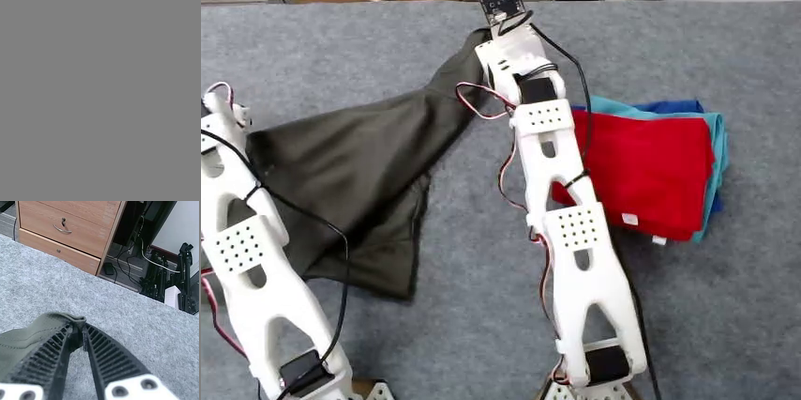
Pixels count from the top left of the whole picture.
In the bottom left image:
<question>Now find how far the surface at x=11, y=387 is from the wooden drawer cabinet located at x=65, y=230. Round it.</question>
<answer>89 centimeters</answer>
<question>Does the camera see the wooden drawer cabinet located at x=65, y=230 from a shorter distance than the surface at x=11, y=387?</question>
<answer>no</answer>
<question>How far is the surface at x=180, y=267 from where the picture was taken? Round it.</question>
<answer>119 centimeters</answer>
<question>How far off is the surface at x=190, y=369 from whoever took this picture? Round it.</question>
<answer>21 centimeters</answer>
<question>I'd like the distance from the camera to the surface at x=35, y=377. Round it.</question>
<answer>8 centimeters</answer>
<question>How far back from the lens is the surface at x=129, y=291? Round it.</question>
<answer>26 centimeters</answer>
